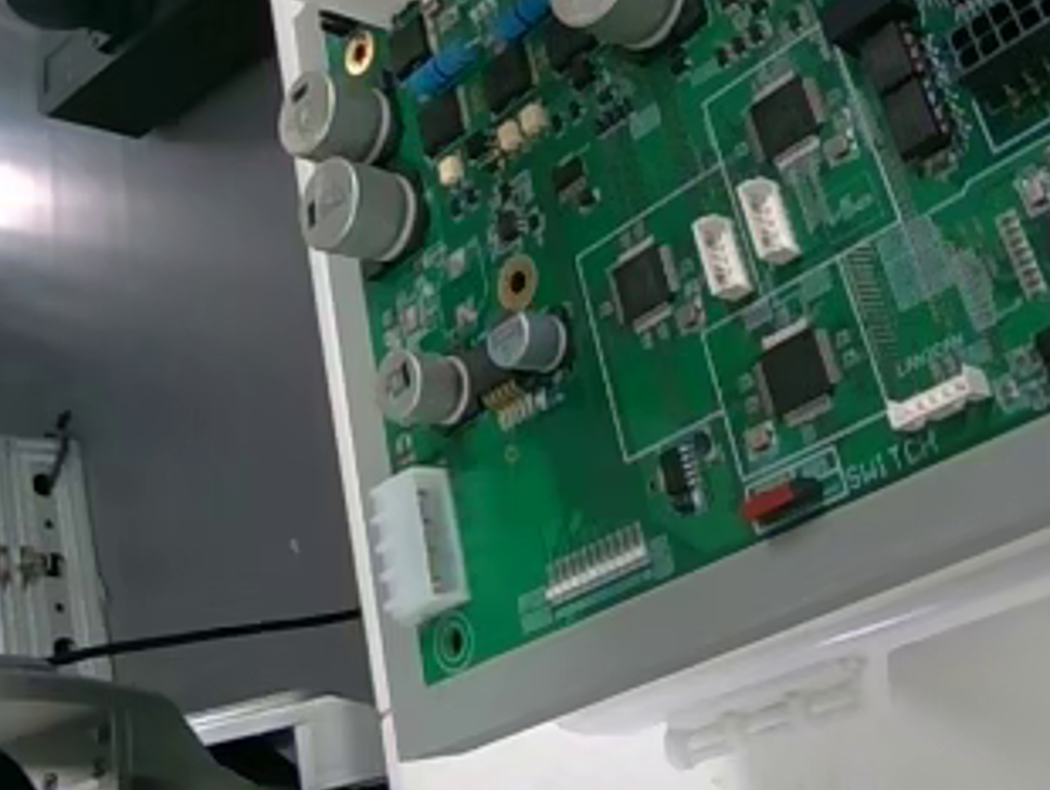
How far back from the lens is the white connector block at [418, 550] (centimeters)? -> 22.3 cm or so.
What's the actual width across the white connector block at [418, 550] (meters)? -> 0.015 m, roughly.
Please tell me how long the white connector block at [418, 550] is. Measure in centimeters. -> It comes to about 2.5 cm.
